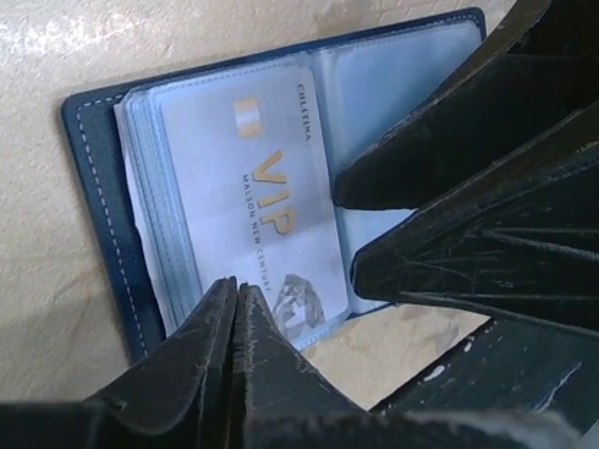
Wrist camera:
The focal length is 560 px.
Q: If the gripper moves 5 centimetres in the direction it points, is it still short of the card holder located at <375, 74>, or not?
A: Yes.
Q: If the gripper moves 3 centimetres in the direction it points, is it still short of the silvery credit card located at <244, 133>, or not?
A: Yes.
Q: I'm aiming for the card holder located at <375, 74>: left or right from here?
A: Right.
Q: Is the gripper pointing at the silvery credit card located at <244, 133> tightly enough, meaning within 4.2 centimetres?
A: Yes.
